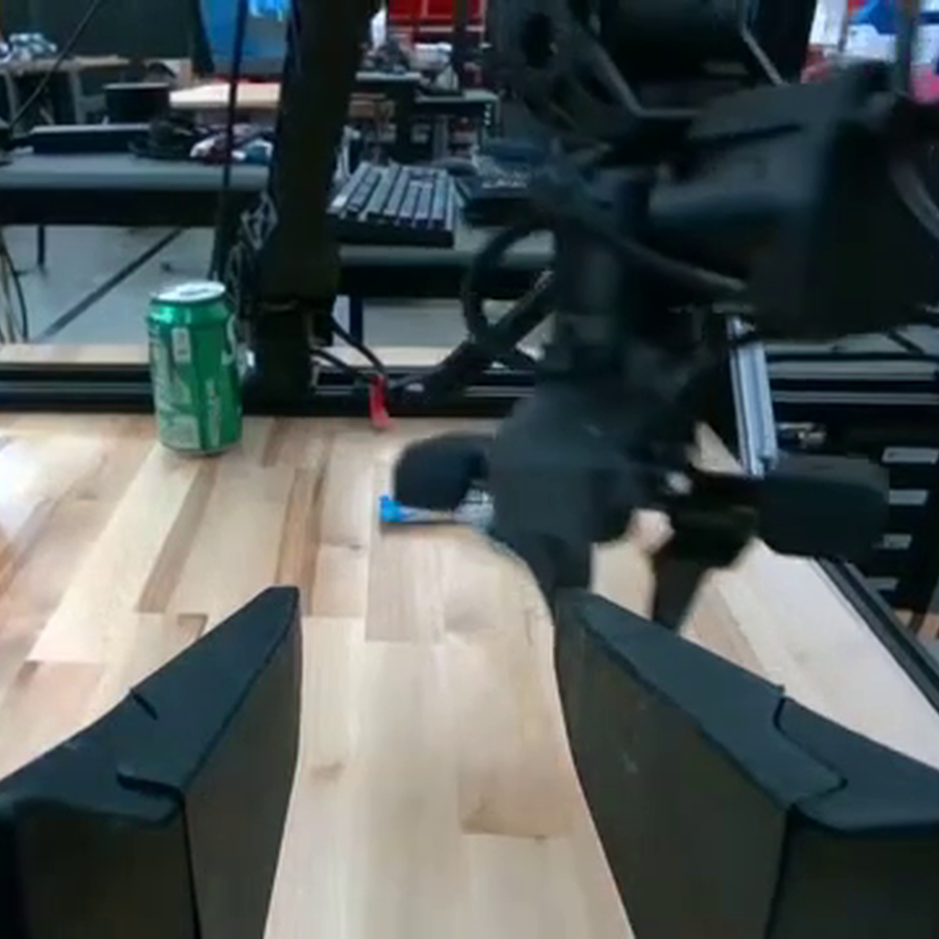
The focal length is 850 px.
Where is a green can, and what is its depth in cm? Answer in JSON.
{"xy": [194, 374], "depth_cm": 61.6}
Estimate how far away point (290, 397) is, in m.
0.717
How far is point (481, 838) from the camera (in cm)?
33.8
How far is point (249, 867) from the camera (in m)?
0.075
